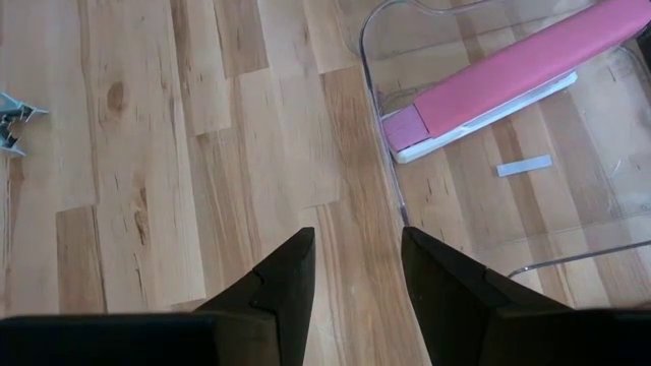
(1) In gripper coordinates, how is the pink stapler at (x=509, y=75) offset from the fingertips, in millimetres? Roughly is fine.
Solution: About 105 mm right, 46 mm up and 130 mm forward.
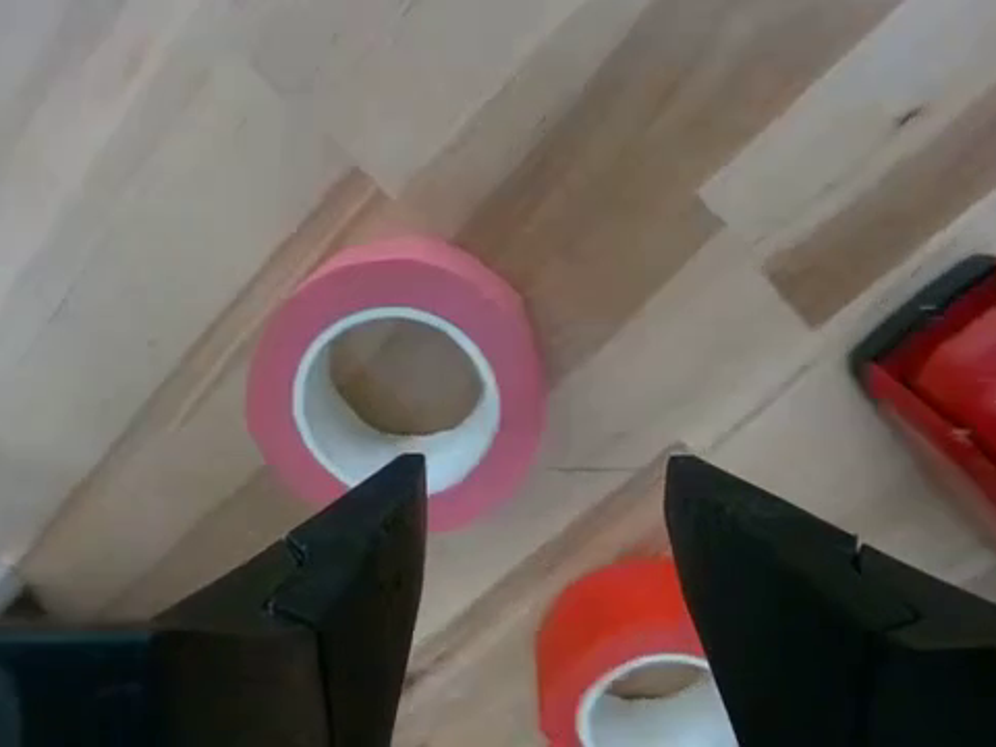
(2) In gripper coordinates, how is the red tape roll at (x=631, y=648) offset from the fingertips, in millimetres? Roughly is fine.
Solution: About 25 mm right, 60 mm down and 32 mm forward.
